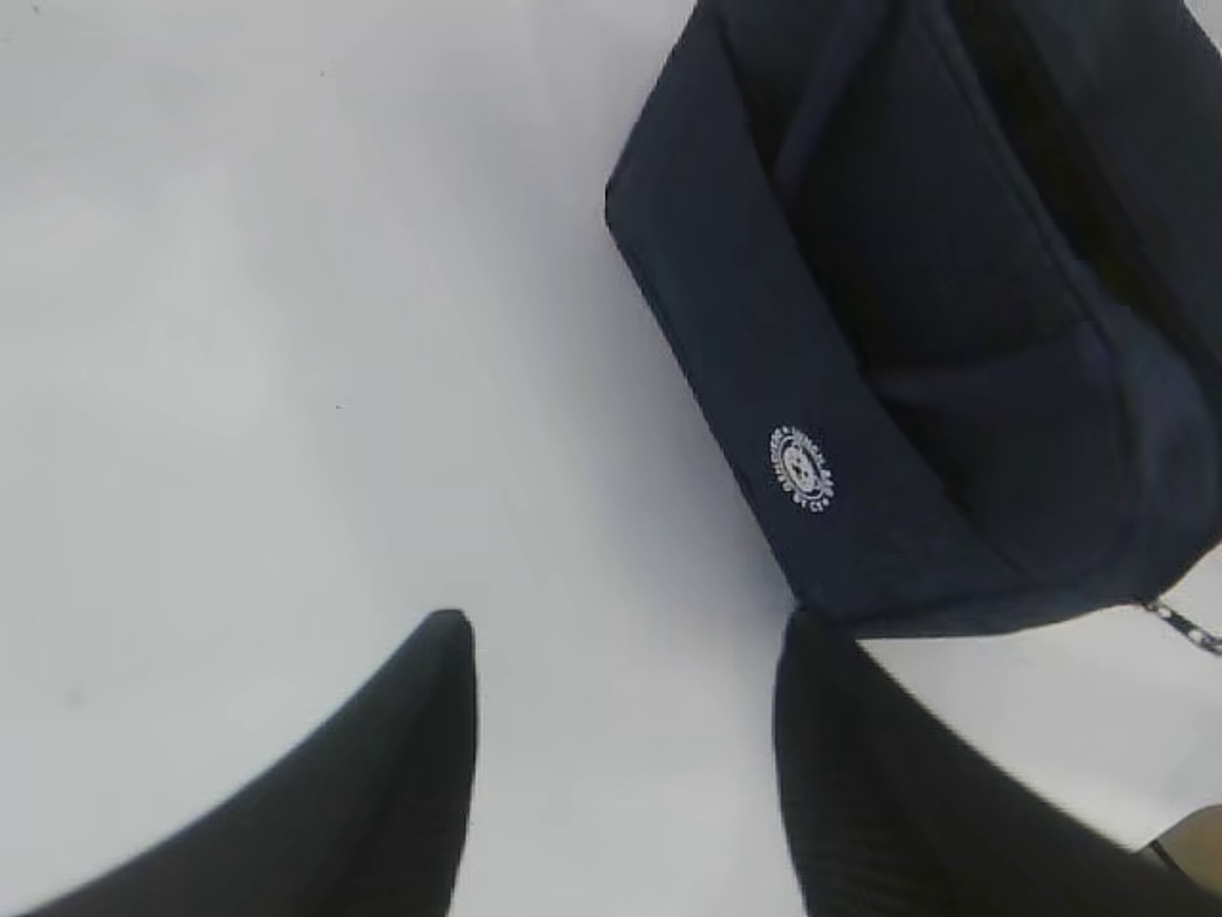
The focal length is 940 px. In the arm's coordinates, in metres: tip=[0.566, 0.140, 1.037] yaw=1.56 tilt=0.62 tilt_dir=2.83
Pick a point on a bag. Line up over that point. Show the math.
Bag: pixel (917, 325)
Where the gripper would land: (479, 648)
Gap right in the picture: about 0.105 m
Gap up in the picture: about 0.089 m
Picture right, in the arm's axes = (cos(yaw), sin(yaw)) = (cos(1.56), sin(1.56)) = (0.011, 1.000)
Picture up, in the arm's axes = (-sin(yaw), cos(yaw)) = (-1.000, 0.011)
Move = gap right * picture right + gap up * picture up = 0.105 * (0.011, 1.000) + 0.089 * (-1.000, 0.011) = (-0.088, 0.106) m
Goal = tip + move = (0.566, 0.140) + (-0.088, 0.106) = (0.478, 0.246) m
Distance to move = sqrt((-0.088)^2 + 0.106^2) = 0.138 m
Lined up before the move (within 0.02 m)? 0.138 >= 0.02, so no
